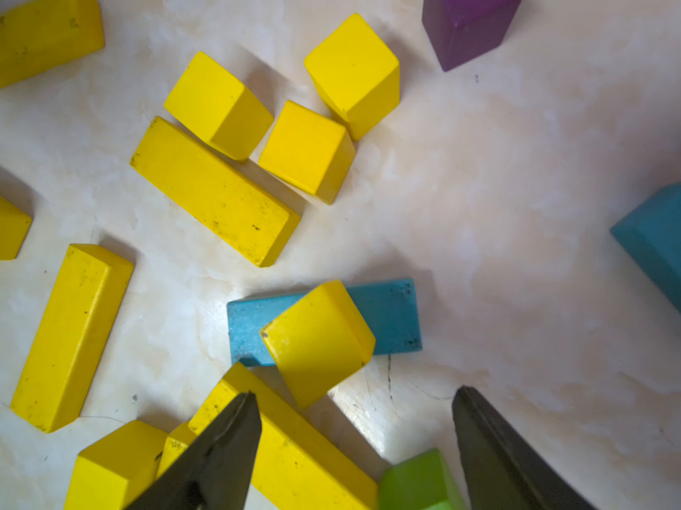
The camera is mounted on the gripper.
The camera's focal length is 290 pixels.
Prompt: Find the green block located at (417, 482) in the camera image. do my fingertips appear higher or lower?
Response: In the camera image, the fingertips appear higher than the green block located at (417, 482).

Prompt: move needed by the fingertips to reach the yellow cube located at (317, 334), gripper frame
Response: The move is 14 millimetres left, 16 millimetres up and 15 millimetres forward.

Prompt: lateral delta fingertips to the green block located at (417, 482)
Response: 25 millimetres right, more or less.

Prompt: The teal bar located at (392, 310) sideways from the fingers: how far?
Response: 15 millimetres right or so.

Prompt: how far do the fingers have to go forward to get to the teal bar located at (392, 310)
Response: The teal bar located at (392, 310): 39 millimetres.

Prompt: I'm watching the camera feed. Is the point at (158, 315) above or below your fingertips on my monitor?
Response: The point at (158, 315) appears above the fingertips in the photo.

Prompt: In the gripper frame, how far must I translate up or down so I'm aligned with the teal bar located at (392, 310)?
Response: 7 millimetres up relative to the gripper axis.

